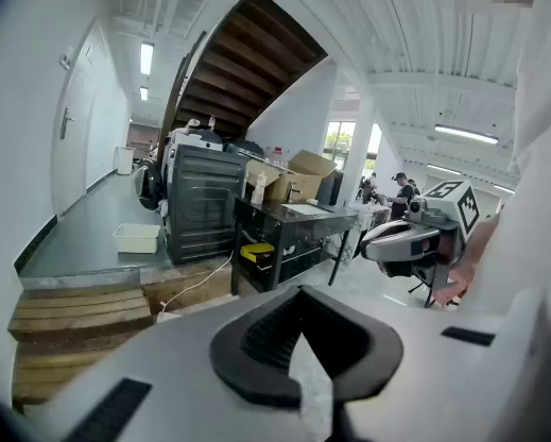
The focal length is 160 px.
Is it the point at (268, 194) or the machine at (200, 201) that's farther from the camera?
point at (268, 194)
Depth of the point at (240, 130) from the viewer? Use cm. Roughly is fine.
274
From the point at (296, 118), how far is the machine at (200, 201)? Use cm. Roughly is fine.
174
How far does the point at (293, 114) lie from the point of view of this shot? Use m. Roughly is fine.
1.96
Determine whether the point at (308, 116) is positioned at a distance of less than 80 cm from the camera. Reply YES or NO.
NO
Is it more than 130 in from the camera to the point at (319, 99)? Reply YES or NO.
NO
